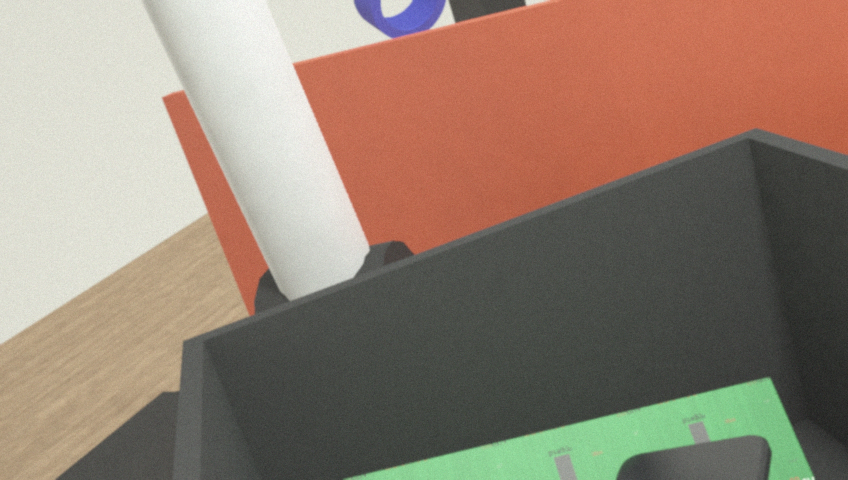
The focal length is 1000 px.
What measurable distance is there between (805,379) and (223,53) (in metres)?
0.469

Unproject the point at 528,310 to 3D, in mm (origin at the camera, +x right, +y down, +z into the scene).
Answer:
(68, 46, 656)

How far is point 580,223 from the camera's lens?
64.8 cm

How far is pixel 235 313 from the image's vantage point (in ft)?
13.955

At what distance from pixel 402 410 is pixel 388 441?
0.92 inches

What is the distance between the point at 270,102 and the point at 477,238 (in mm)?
199

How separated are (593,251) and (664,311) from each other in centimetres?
6.9

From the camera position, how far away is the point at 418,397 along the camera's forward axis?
65.7cm

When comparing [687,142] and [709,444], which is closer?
[709,444]

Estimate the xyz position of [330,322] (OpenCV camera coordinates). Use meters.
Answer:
(-0.059, 0.052, 0.631)

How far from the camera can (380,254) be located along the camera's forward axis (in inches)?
31.67

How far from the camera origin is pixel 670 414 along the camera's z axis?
20.27 inches

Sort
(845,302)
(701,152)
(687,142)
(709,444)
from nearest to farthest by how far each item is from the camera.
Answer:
(709,444)
(845,302)
(701,152)
(687,142)

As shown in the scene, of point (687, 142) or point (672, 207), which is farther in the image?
point (687, 142)

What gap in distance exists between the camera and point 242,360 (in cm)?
62.6

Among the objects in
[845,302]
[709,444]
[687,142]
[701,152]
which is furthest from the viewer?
[687,142]

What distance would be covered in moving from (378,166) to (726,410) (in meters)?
0.645

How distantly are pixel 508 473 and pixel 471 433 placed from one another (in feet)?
0.572

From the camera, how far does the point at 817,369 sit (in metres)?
0.680

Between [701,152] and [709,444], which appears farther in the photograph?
[701,152]

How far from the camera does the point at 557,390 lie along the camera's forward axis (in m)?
0.676

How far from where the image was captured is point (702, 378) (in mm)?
697

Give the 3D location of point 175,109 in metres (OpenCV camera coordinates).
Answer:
(-0.300, -0.158, 1.211)
